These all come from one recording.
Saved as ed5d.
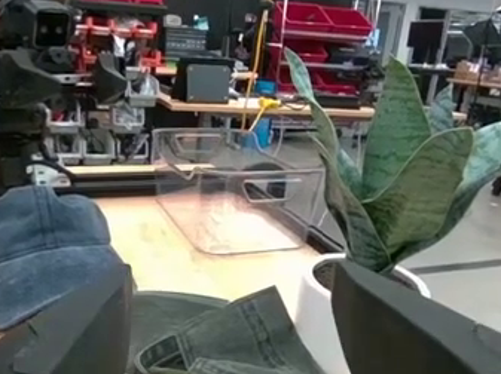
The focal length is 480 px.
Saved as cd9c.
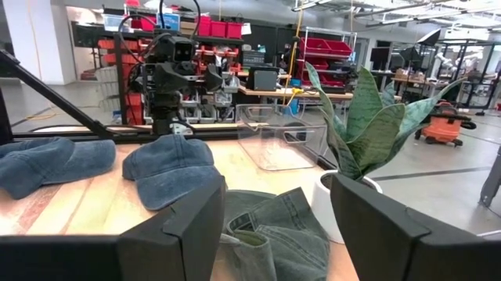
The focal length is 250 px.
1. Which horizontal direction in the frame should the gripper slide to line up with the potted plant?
right
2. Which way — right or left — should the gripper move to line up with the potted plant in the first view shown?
right
